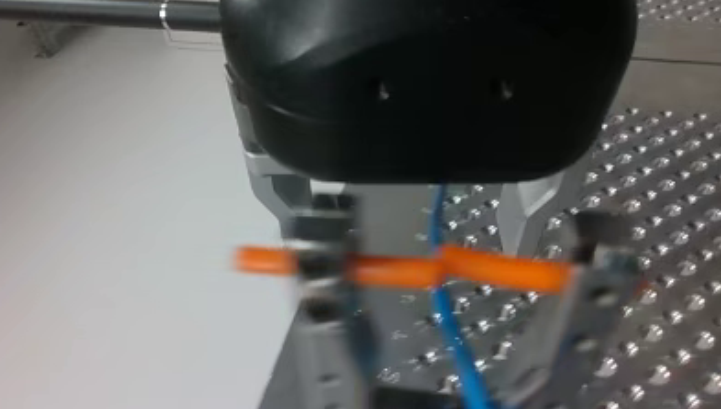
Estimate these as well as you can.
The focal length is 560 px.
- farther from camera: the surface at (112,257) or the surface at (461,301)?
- The surface at (112,257) is further away.
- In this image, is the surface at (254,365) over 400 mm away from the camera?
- Yes.
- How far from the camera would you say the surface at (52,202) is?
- 1402 mm.
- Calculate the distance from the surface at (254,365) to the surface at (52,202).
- It's about 743 mm.
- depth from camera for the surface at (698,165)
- 315 mm, roughly.
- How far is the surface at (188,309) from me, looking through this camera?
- The depth is 1133 mm.
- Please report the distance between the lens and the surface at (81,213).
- About 1365 mm.
